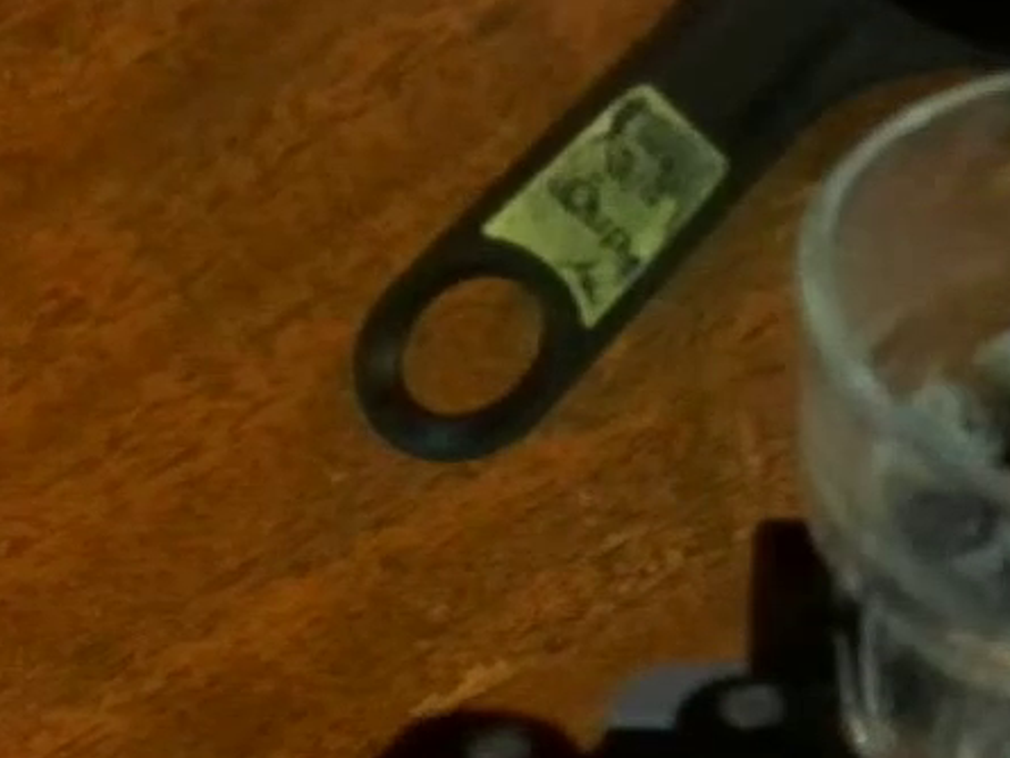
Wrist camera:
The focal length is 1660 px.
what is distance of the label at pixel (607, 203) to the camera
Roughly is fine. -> ~18 cm
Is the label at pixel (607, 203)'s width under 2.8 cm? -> yes
